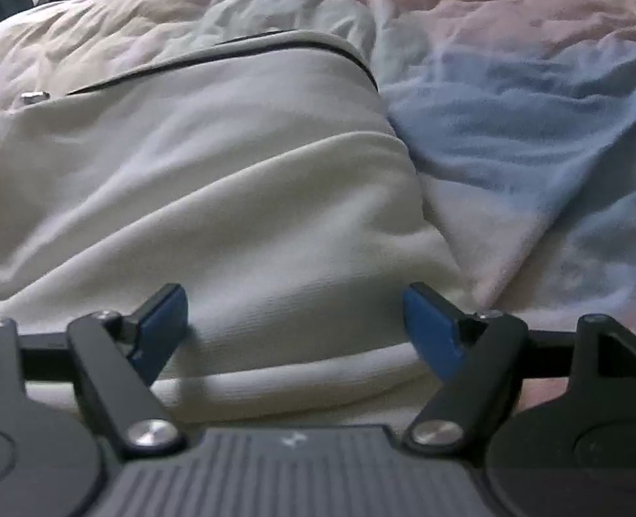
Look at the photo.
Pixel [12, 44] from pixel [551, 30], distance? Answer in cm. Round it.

57cm

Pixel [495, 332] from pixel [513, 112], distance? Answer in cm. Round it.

21cm

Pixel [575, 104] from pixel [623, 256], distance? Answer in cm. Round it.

11cm

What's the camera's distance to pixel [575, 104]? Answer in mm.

250mm

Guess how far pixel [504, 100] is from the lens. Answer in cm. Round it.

27cm

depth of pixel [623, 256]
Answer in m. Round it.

0.19m

